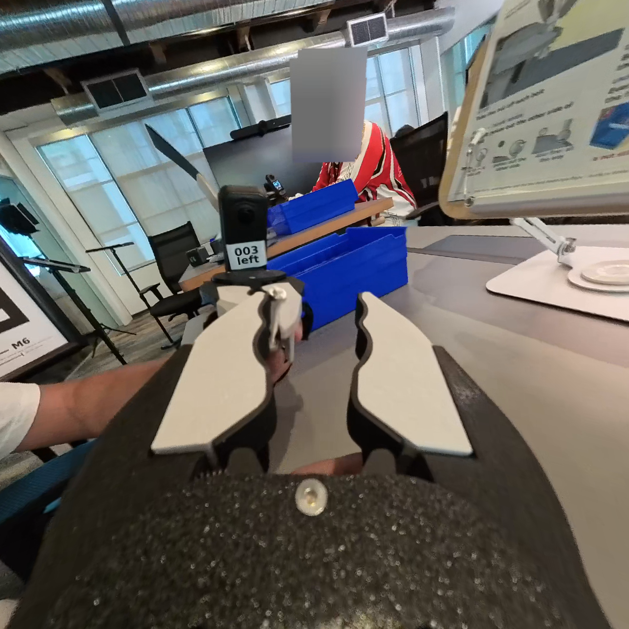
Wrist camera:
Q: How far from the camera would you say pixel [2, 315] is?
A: 48.0 cm
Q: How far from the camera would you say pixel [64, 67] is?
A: 307.1 cm
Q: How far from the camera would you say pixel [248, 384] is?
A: 7.7 cm
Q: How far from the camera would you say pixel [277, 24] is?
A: 382.6 cm
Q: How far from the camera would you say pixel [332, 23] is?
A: 399.5 cm
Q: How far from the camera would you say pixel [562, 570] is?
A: 4.4 cm
